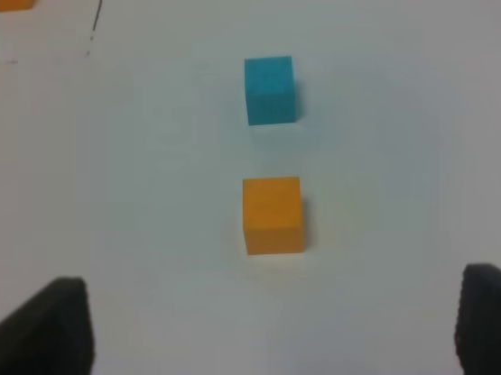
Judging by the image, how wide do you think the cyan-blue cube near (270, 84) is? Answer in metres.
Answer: 0.040 metres
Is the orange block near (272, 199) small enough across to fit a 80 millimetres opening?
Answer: yes
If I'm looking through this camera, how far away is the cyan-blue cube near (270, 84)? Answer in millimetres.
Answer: 436 millimetres
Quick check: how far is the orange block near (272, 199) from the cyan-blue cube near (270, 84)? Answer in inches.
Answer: 4.3 inches
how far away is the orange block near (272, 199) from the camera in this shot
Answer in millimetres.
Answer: 371 millimetres
